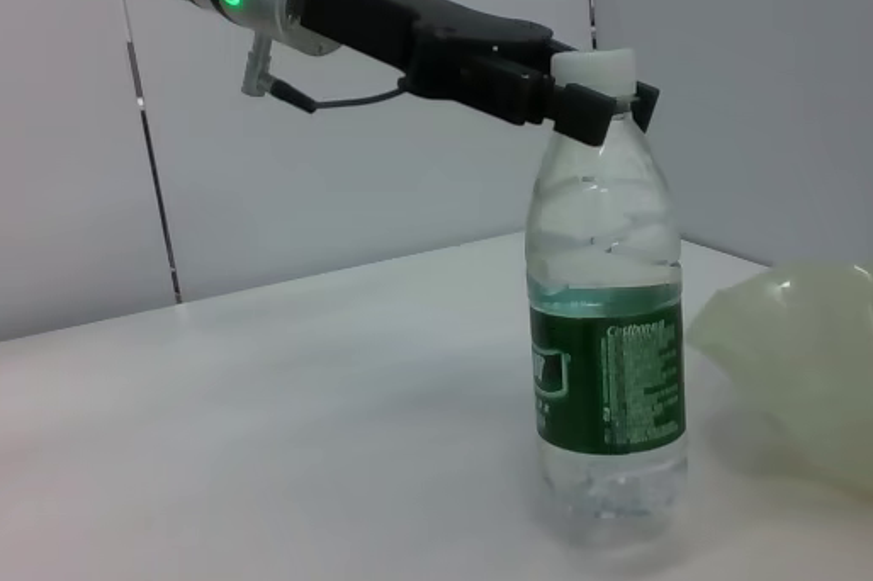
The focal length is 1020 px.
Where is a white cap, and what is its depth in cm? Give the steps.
Pixel: (593, 70)
Edges: (557, 78), (636, 74)
Span in pixels = sqrt((636 - 557)**2 + (78 - 74)**2) = 79 px
True span ~ 3.1 cm
Distance = focal length * true span / span in pixels = 1020 * 3.1 / 79 = 40.0 cm
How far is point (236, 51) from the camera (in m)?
0.83
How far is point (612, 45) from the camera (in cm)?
92.1
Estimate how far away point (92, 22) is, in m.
0.79
